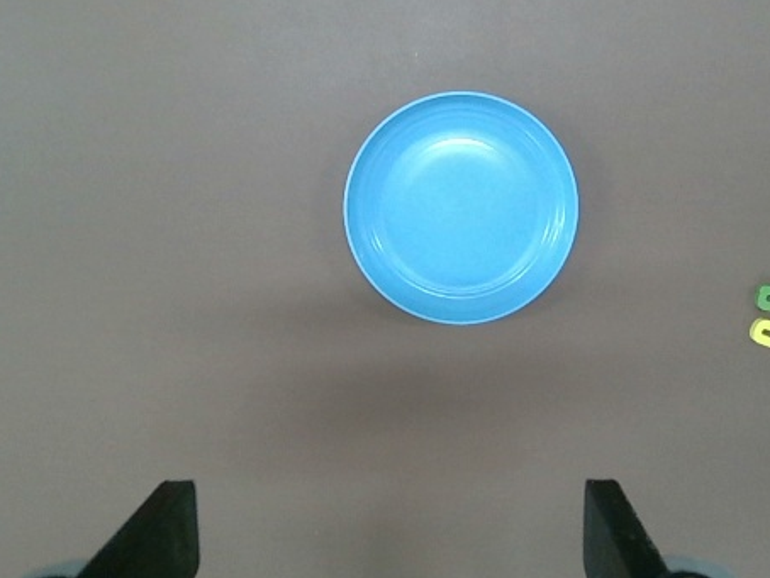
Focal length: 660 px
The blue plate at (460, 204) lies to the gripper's right.
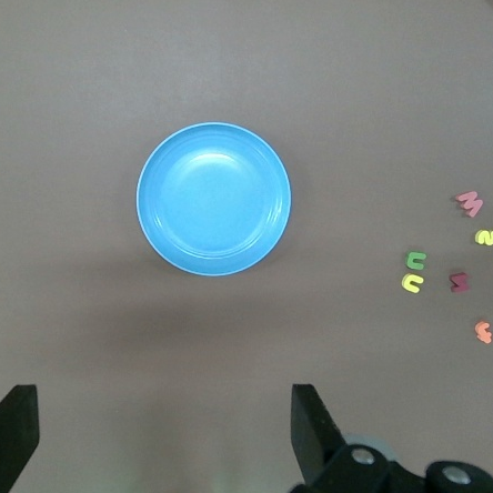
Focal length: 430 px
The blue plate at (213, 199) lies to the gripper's right.
